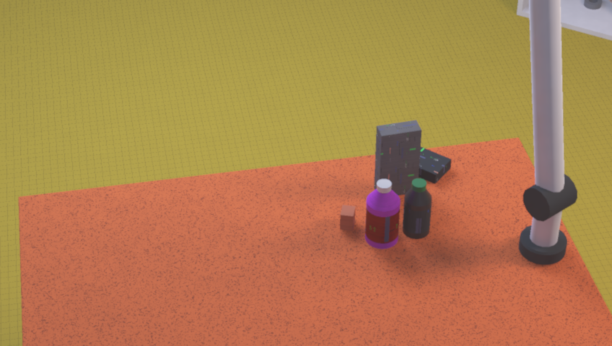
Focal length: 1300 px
Q: Camera distance of pixel column 408, row 145? In meters, please. Leave out the unit.
A: 2.76
Q: How far does pixel column 576, row 223 lie from the point of view of this shot? In meters, please. Leave out the unit.
A: 3.75
Q: Give me the direct distance from pixel column 411, row 10 to the box at pixel column 433, row 166. In meters, please. Leave out the unit.
A: 1.87
Q: Distance from the bottle at pixel column 382, row 216 to pixel column 434, row 226? In meters, please. Leave out the unit.
A: 0.16
